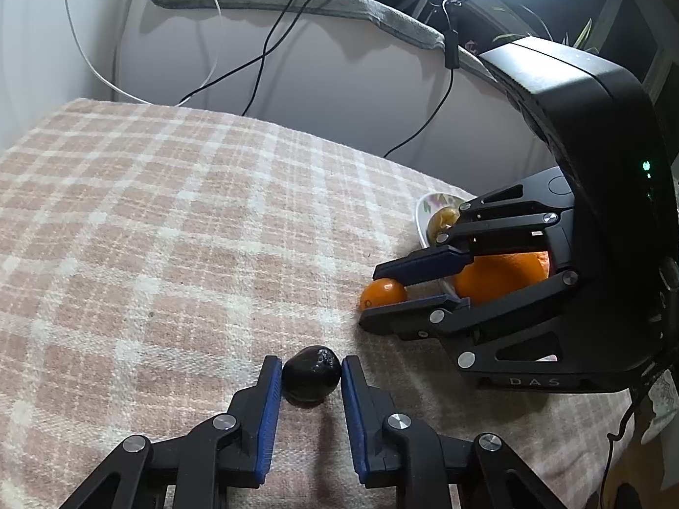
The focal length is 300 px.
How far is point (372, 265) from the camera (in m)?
0.203
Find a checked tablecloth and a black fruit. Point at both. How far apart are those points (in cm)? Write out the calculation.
Checked tablecloth: at (132, 236), depth ~ 14.7 cm
Black fruit: at (311, 372), depth ~ 11.4 cm
Offset across the image ~ 11.9 cm
Depth offset = 14.7 - 11.4 = 3.3 cm
Total distance = sqrt(offset across the image**2 + depth offset**2) = sqrt(11.9**2 + 3.3**2) = 12.3 cm
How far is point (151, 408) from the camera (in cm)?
10.1
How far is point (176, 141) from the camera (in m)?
0.219
